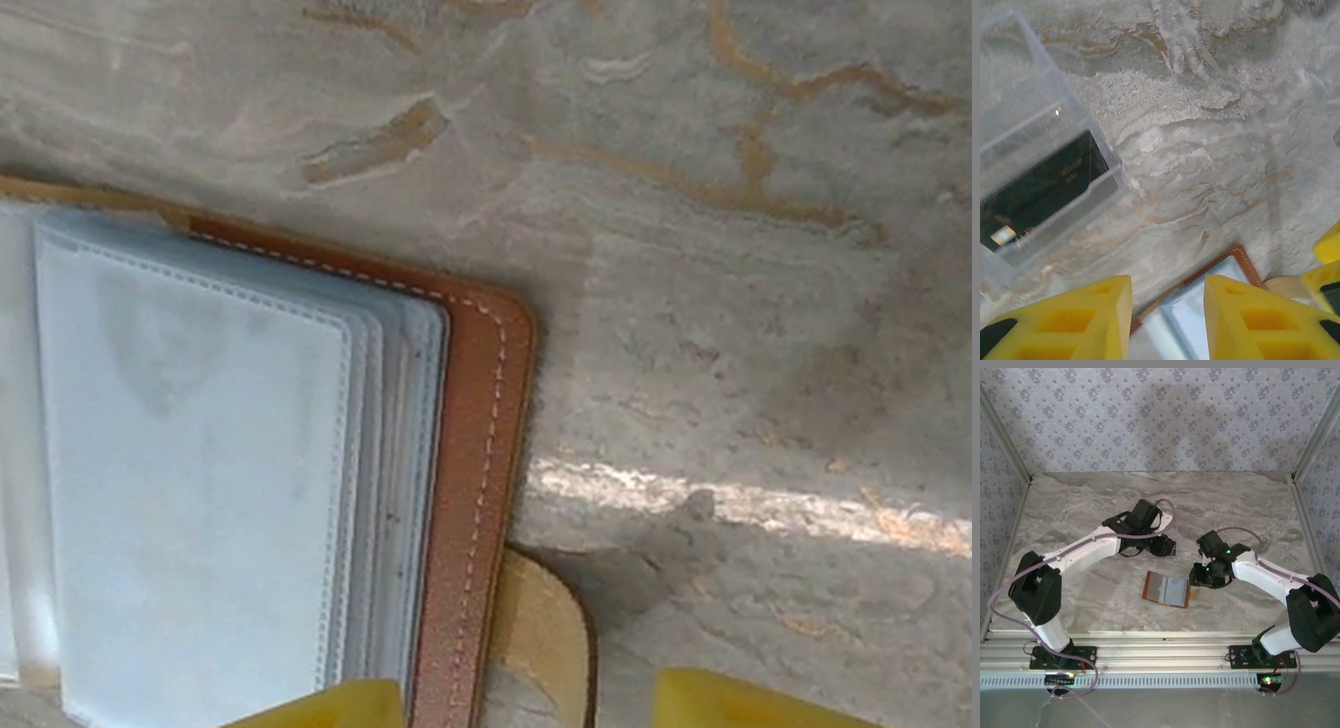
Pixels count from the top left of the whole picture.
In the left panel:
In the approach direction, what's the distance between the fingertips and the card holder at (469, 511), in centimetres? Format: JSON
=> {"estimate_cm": 4.7}
